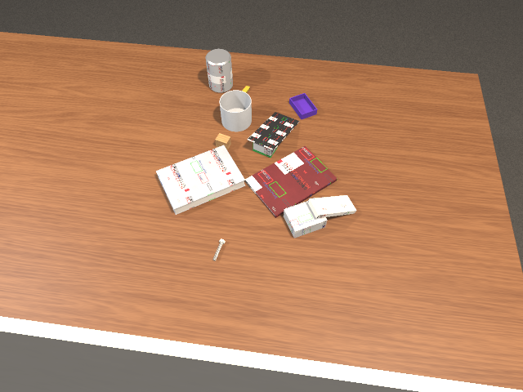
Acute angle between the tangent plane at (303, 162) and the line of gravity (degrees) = 90
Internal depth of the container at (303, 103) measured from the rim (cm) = 1.8
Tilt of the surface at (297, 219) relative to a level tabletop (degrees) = 0
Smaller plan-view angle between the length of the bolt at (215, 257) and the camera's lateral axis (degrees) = 72
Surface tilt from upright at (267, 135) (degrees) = 74
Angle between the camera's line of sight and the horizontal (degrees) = 56
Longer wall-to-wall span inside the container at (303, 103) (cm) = 7.2
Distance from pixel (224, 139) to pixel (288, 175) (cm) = 20.5
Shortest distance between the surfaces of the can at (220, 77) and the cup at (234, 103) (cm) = 7.9
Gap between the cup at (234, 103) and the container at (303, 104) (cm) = 12.8
